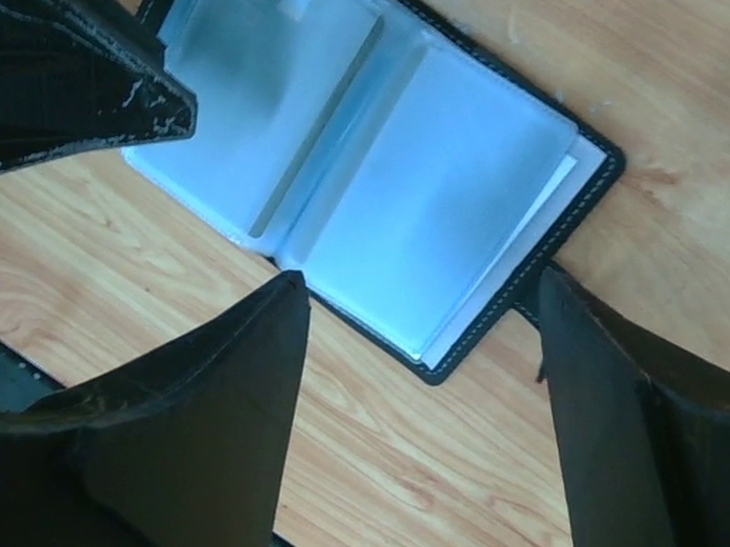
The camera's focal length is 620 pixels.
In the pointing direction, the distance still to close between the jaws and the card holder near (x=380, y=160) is 5.5 centimeters.
